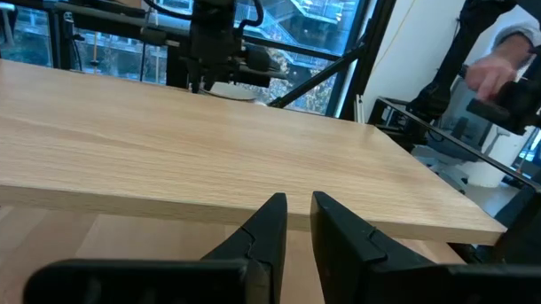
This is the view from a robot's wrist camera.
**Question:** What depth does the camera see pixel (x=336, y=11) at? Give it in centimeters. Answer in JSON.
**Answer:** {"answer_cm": 268.1}

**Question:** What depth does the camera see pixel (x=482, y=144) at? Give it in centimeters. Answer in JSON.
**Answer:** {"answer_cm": 295.3}

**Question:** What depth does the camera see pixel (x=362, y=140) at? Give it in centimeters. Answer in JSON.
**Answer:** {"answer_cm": 28.9}

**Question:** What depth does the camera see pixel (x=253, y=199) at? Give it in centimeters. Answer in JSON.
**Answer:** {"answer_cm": 15.1}

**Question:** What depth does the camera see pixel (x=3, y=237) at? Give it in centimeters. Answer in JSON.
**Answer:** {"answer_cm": 26.3}

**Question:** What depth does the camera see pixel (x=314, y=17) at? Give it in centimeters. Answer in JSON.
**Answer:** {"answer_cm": 268.6}

